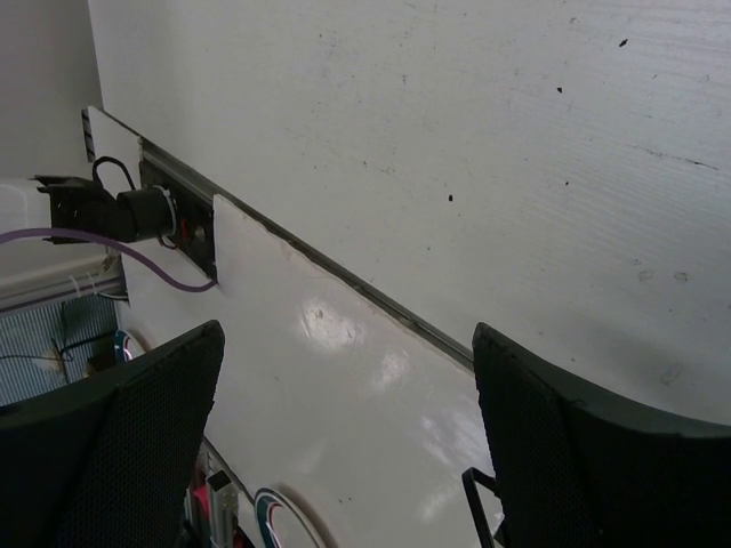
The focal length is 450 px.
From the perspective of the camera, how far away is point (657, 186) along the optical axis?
203mm

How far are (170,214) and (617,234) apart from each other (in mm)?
498

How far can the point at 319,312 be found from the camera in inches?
16.55

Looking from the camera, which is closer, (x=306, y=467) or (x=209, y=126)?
(x=209, y=126)

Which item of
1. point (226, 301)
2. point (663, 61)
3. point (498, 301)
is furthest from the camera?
point (226, 301)

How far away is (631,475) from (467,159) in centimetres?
23.3

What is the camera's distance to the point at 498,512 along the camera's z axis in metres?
0.325

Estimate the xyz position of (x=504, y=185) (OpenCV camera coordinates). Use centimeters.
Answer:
(8.0, -5.5, 25.7)

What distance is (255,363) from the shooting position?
55.3cm

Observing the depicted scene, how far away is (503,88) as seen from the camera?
0.240 meters

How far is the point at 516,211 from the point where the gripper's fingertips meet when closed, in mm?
152

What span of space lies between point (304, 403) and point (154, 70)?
1.410 ft

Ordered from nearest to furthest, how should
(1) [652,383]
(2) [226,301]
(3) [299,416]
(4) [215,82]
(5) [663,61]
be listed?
(5) [663,61], (1) [652,383], (4) [215,82], (3) [299,416], (2) [226,301]

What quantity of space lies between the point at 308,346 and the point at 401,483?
15.6 cm

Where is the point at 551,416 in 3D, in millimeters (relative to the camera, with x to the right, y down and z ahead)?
(35, 26, 84)

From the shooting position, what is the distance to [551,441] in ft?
0.277

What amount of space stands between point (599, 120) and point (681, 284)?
8.7cm

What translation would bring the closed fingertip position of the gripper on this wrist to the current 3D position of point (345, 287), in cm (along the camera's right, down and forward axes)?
(-1.1, -1.1, 23.3)

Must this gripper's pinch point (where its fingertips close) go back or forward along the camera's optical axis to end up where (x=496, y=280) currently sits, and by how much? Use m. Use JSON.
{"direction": "forward", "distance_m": 0.130}

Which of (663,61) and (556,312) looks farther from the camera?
(556,312)

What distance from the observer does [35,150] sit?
2.359ft

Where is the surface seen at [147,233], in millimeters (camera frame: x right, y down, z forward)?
(-265, -58, 540)

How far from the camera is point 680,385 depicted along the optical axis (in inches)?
8.69

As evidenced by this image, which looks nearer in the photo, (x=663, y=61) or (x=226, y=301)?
(x=663, y=61)

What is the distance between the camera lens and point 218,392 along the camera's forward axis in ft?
2.223

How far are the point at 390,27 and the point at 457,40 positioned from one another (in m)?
0.052

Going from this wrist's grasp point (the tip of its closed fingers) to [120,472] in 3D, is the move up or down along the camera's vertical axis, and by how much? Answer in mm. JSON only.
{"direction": "down", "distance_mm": 21}
